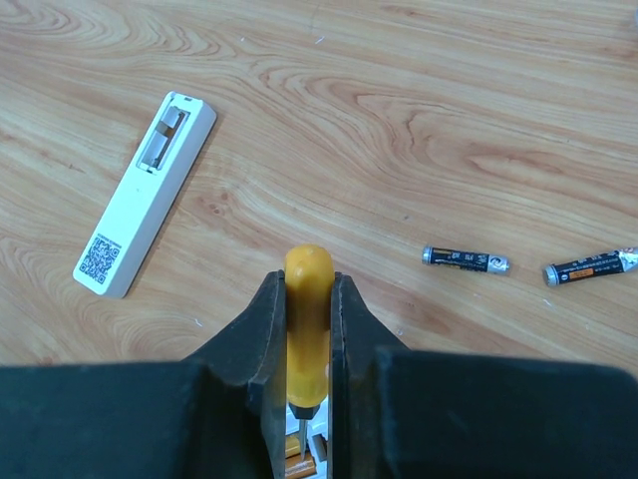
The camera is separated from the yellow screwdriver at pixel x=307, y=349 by 13.7 cm.
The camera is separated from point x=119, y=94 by 35.0 cm.
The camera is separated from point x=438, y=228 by 24.0 cm.
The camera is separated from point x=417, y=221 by 24.5 cm.
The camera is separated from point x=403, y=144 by 26.0 cm.
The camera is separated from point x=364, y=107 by 27.5 cm.
